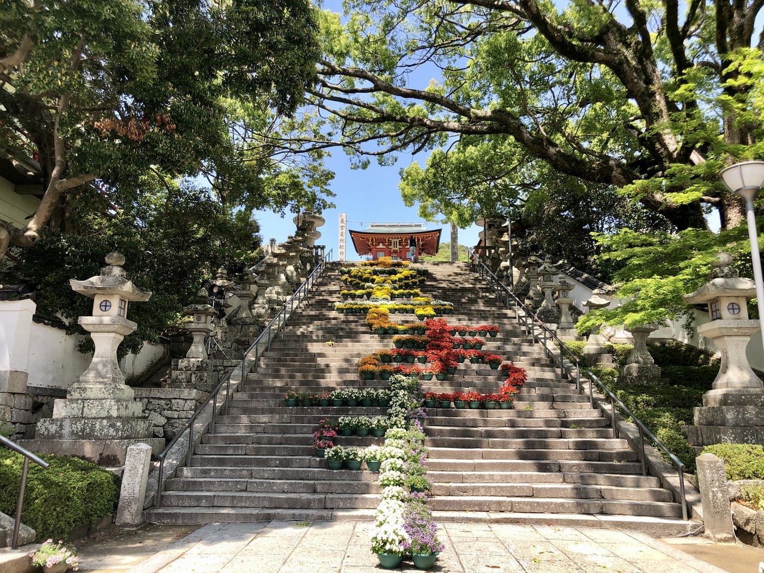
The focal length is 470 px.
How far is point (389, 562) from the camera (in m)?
4.707
